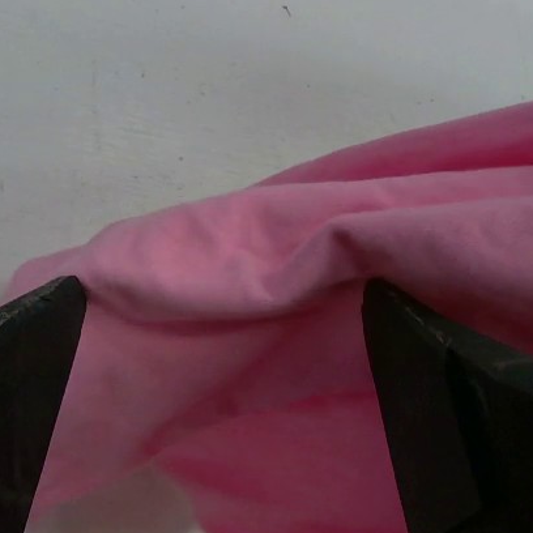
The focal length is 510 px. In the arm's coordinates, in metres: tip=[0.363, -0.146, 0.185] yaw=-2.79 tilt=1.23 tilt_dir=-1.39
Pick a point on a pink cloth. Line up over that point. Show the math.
Pink cloth: at (516, 218)
Where the gripper would land: (220, 291)
Offset right in the picture ≈ 0.054 m
Offset up in the picture ≈ 0.012 m
Picture right, in the arm's axes = (cos(yaw), sin(yaw)) = (cos(-2.79), sin(-2.79)) = (-0.939, -0.344)
Picture up, in the arm's axes = (-sin(yaw), cos(yaw)) = (0.344, -0.939)
Move = offset right × picture right + offset up × picture up = 0.054 × (-0.939, -0.344) + 0.012 × (0.344, -0.939) = (-0.047, -0.030) m
New position = tip + move = (0.363, -0.146) + (-0.047, -0.030) = (0.316, -0.176) m
Length of the move = √((-0.047)² + (-0.030)²) = 0.056 m
Lined up already (within 0.02 m)? 0.056 ≥ 0.02, so no
